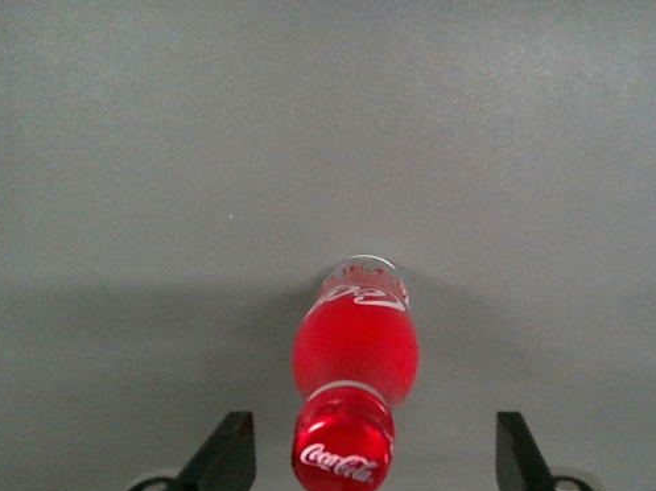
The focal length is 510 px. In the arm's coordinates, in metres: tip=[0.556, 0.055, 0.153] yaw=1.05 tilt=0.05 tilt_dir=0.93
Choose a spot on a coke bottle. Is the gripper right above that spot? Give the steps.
Coke bottle: at (355, 353)
Where the gripper would land: (368, 428)
Gap right in the picture ≈ -0.004 m
Gap up in the picture ≈ 0.016 m
Picture right, in the arm's axes = (cos(yaw), sin(yaw)) = (cos(1.05), sin(1.05)) = (0.498, 0.867)
Picture up, in the arm's axes = (-sin(yaw), cos(yaw)) = (-0.867, 0.498)
Move = gap right · picture right + gap up · picture up = -0.004 · (0.498, 0.867) + 0.016 · (-0.867, 0.498) = (-0.016, 0.004) m
Target = tip + move = (0.556, 0.055) + (-0.016, 0.004) = (0.540, 0.059) m
Distance to move = √((-0.016)² + 0.004²) = 0.016 m
Lined up (within 0.02 m)? 0.016 < 0.02, so yes
